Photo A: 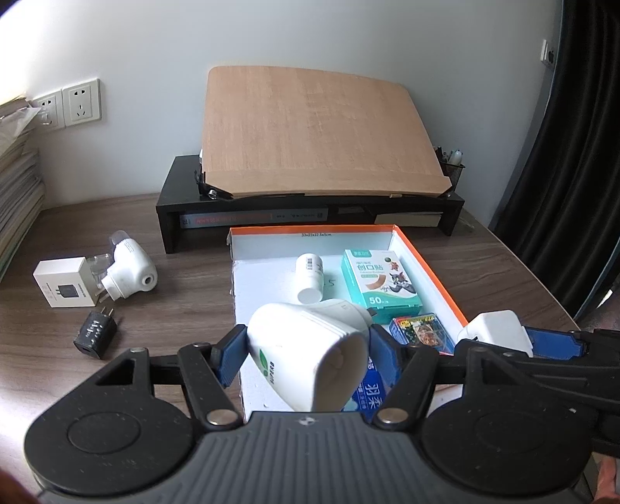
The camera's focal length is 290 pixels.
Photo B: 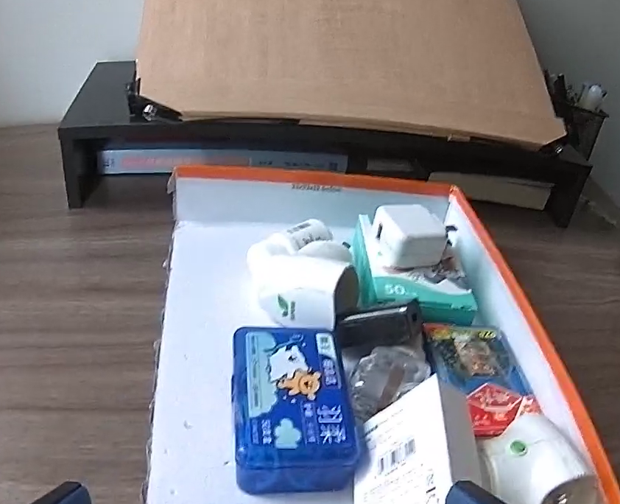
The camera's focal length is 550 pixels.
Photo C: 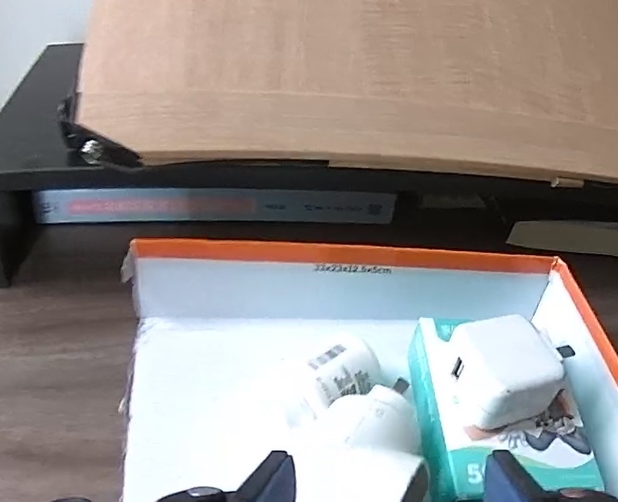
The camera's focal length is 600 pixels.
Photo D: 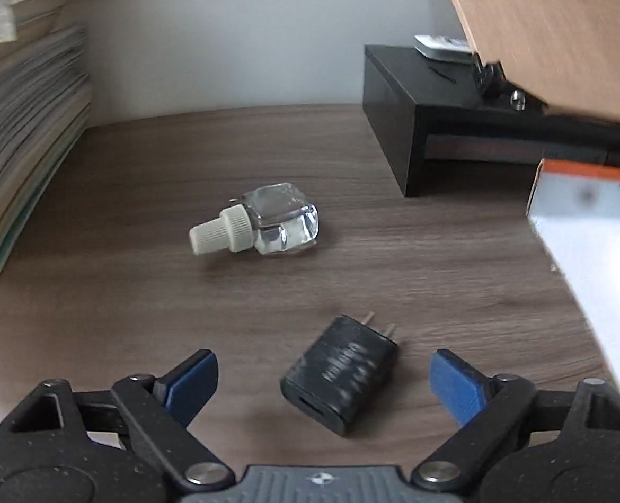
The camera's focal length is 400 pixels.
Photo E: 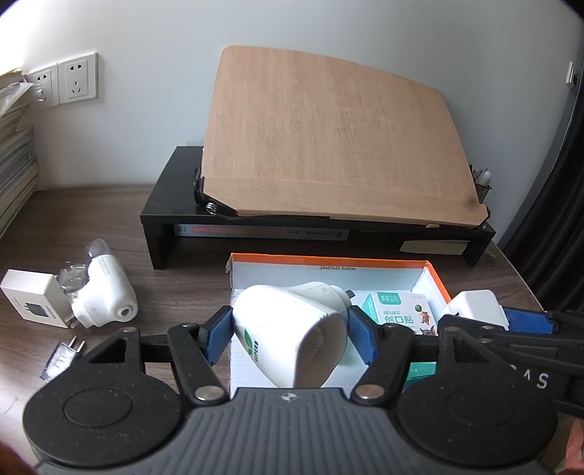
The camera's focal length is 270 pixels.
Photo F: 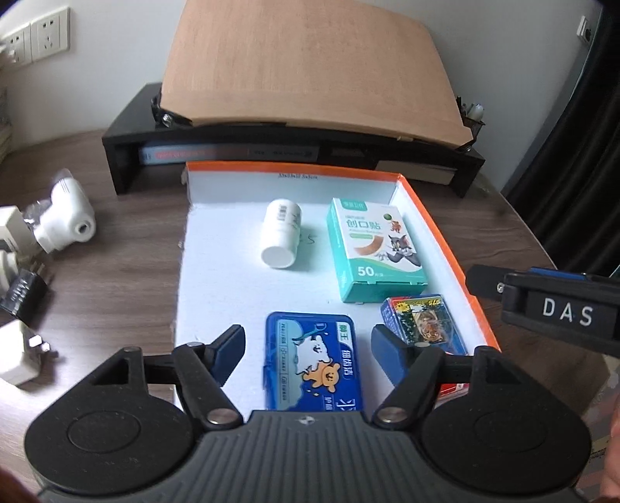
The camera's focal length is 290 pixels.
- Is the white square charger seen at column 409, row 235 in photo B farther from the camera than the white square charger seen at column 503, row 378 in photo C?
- yes
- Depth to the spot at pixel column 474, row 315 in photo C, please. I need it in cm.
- 32.2 centimeters
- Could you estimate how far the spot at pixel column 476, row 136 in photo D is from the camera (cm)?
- 31.3 centimeters
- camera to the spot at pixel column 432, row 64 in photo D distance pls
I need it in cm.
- 32.3 centimeters
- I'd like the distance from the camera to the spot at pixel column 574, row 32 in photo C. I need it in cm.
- 35.7 centimeters
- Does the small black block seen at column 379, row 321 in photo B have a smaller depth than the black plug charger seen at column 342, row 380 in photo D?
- no
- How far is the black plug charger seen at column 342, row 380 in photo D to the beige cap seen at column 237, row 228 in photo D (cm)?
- 11.3 centimeters
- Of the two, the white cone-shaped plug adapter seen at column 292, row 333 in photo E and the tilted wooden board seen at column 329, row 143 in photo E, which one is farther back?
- the tilted wooden board
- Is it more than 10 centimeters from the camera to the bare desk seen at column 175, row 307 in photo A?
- yes
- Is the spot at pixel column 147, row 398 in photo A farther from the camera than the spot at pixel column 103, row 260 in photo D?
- no
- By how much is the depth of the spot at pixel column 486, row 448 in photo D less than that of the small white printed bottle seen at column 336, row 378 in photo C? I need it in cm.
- 18.4 centimeters
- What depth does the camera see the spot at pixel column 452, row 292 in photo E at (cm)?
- 33.2 centimeters
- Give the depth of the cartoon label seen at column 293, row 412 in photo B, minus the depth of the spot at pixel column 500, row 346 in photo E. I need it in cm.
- 16.9 centimeters
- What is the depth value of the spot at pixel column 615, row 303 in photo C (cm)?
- 36.4 centimeters
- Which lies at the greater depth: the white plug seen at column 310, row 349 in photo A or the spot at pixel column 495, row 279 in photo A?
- the spot at pixel column 495, row 279 in photo A
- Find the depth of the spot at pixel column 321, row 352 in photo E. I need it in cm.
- 11.9 centimeters
